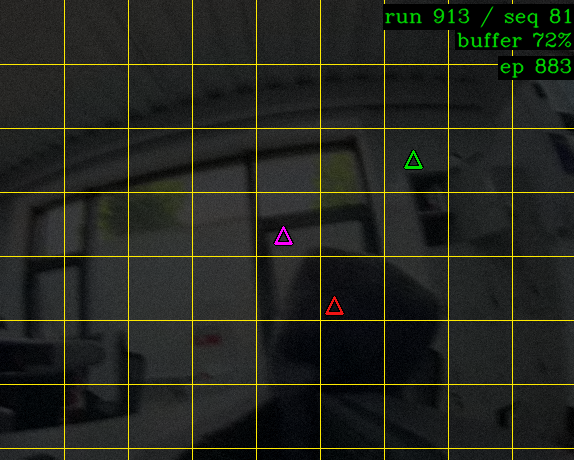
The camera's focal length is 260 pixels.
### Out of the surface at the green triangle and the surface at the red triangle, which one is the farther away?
The surface at the green triangle

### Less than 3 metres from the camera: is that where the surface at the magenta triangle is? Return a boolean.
True

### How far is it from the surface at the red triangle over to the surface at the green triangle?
Approx. 2.23 metres

